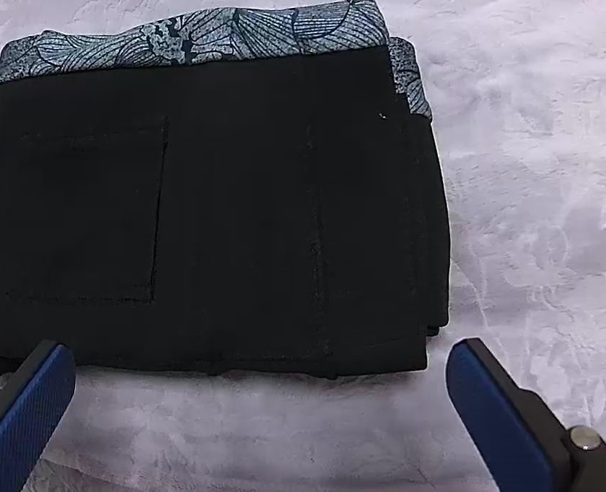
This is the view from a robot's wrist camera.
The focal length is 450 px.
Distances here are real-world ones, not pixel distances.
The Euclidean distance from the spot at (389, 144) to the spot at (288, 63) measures sixty-eight millimetres.
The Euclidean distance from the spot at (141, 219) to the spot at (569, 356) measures two hundred sixty-three millimetres.
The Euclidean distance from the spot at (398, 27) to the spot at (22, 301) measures two hundred ninety-nine millimetres.
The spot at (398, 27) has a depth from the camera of two hundred seventy-seven millimetres.
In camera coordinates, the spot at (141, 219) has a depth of two hundred fifteen millimetres.
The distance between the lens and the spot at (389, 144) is two hundred thirteen millimetres.
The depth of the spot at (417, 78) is two hundred thirty-eight millimetres.
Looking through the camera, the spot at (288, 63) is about two hundred seventeen millimetres away.
